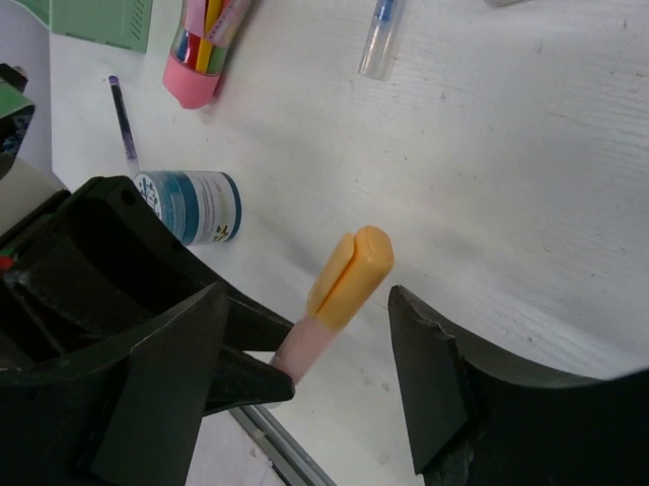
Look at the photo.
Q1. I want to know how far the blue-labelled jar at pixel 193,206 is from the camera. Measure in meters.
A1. 0.312 meters

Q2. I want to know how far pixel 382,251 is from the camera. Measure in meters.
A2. 0.144 meters

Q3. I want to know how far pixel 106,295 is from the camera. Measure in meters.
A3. 0.151 meters

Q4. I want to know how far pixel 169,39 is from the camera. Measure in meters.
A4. 0.394 meters

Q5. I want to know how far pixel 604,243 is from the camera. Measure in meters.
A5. 0.168 meters

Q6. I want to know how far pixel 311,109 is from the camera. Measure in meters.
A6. 0.275 meters

